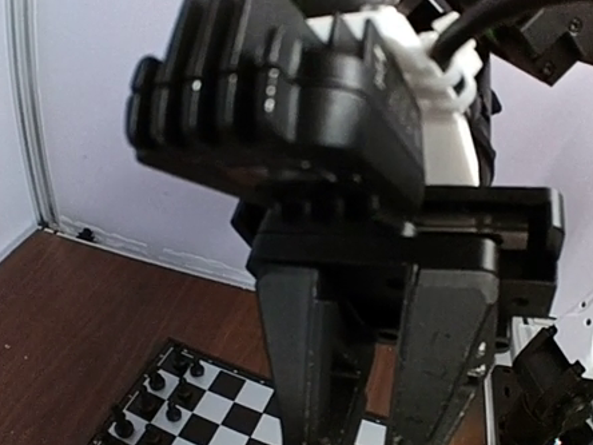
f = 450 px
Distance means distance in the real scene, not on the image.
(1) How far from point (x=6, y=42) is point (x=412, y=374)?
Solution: about 70.5 cm
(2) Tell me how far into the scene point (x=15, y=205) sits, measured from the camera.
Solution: about 64.5 cm
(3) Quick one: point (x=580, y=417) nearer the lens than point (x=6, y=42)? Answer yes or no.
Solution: yes
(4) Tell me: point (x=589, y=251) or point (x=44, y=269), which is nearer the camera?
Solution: point (x=589, y=251)
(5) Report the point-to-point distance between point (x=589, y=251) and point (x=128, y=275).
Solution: about 63.6 cm
